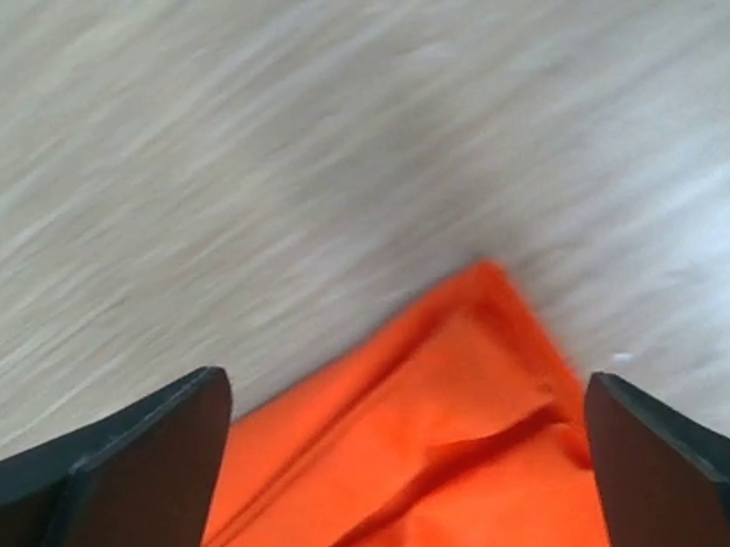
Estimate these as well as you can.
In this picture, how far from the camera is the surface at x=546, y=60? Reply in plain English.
It's about 25.4 centimetres away.
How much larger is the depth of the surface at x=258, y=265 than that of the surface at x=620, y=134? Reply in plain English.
Close to 4.0 centimetres.
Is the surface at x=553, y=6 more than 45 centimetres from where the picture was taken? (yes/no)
no
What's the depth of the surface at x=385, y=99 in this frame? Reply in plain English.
Around 27.0 centimetres.
